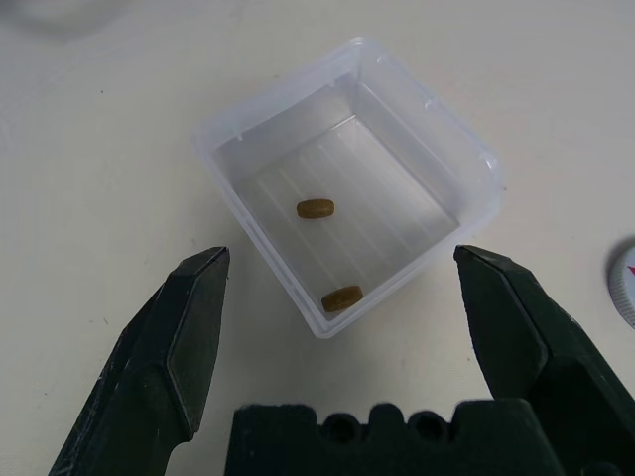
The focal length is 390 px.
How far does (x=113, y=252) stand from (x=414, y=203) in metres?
0.138

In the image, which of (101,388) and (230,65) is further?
(230,65)

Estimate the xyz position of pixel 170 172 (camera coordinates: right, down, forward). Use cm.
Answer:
(-6.9, -3.2, 19.2)

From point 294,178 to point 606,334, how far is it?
143mm

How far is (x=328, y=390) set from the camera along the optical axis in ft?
0.488

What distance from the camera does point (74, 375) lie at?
15.7 cm

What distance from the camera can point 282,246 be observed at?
0.567 ft

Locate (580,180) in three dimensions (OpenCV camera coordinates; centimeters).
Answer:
(12.2, -2.6, 17.4)

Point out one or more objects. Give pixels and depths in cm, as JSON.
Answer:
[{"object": "box", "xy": [347, 182], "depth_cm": 18.4}, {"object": "round disc", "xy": [625, 282], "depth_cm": 14.7}]

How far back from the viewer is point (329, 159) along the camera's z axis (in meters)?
0.190

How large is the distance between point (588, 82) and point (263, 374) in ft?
0.692

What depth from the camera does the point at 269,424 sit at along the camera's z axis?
0.061 m

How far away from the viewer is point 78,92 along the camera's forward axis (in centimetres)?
21.9

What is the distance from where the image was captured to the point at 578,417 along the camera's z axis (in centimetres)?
7.3

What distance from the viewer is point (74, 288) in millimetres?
172

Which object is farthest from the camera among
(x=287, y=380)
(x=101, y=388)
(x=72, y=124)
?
(x=72, y=124)

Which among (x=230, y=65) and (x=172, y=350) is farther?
(x=230, y=65)

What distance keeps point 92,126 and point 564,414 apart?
23.3cm
